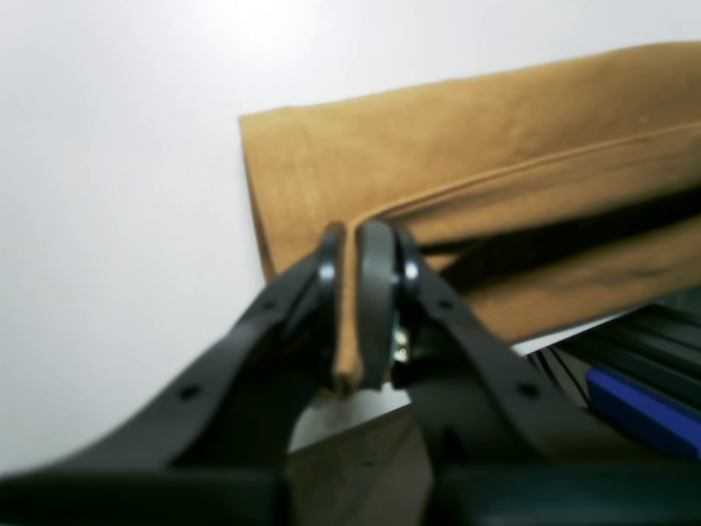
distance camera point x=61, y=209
I'd say 6.1 inches.
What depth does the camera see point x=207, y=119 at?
Close to 6.2 inches.
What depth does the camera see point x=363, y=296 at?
Point x=363, y=296 sits about 3.8 inches away.
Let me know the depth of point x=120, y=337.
The camera is 6.6 inches from point x=120, y=337.
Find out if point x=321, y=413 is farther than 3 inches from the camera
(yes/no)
Yes
